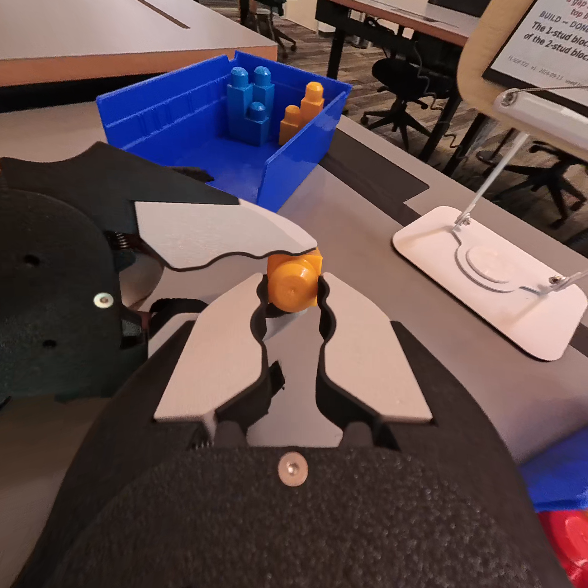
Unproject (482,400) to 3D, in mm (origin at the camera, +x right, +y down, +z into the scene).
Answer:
(179, 101, 239)

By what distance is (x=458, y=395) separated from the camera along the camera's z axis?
0.222ft

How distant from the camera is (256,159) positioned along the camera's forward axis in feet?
1.398

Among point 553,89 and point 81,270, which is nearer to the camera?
point 81,270

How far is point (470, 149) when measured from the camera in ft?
6.424

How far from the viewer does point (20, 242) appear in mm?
77

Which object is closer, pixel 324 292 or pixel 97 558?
pixel 97 558

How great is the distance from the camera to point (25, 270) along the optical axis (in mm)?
79

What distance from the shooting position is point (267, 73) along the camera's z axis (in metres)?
0.398

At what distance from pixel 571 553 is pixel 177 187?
0.270 m

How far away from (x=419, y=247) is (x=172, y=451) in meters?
0.365

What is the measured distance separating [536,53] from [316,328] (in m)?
0.311

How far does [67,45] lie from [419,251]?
70.6 cm

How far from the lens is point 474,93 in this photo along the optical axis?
0.255 metres

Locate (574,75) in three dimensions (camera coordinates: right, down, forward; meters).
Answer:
(0.231, -0.180, 0.206)

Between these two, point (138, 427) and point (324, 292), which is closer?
point (138, 427)

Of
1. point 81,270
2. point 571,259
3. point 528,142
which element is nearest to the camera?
point 81,270

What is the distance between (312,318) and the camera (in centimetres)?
26.8

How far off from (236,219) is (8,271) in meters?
0.077

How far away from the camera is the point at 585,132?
0.200 metres

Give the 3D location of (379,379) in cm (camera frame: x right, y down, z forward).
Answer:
(2.4, 2.4, 7.2)

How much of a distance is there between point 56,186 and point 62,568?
9.5 cm

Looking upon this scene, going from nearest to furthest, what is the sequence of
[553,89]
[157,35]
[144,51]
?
[553,89]
[144,51]
[157,35]
